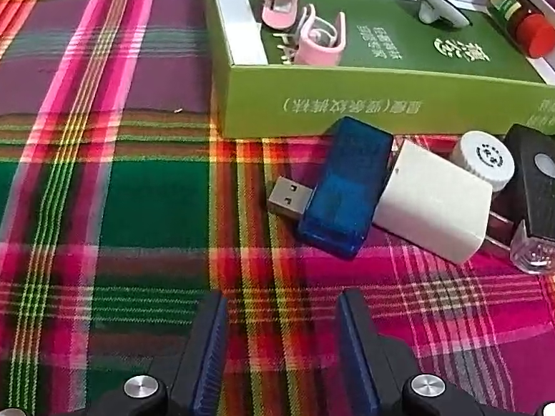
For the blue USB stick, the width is 2.0 centimeters.
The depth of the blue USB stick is 13.8 centimeters.
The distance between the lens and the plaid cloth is 13.7 centimeters.
